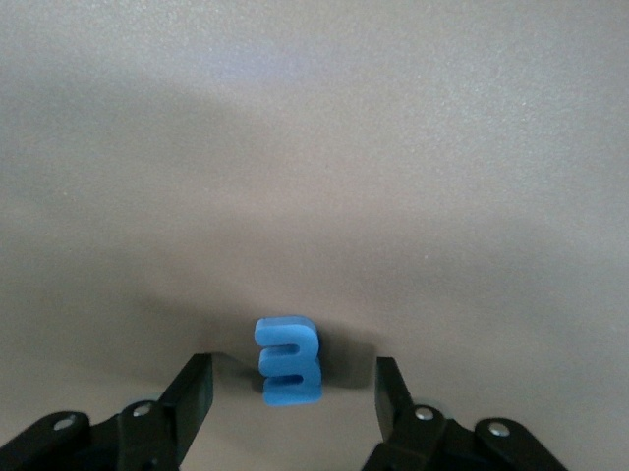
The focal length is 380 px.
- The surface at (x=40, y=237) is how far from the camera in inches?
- 5.3 inches
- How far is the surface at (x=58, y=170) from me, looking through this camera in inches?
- 5.1 inches
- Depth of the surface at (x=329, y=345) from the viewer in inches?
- 6.1 inches
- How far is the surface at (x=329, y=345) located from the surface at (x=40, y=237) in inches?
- 4.5 inches
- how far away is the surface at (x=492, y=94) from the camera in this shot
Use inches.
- 5.1 inches
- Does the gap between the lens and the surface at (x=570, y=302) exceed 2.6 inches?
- Yep
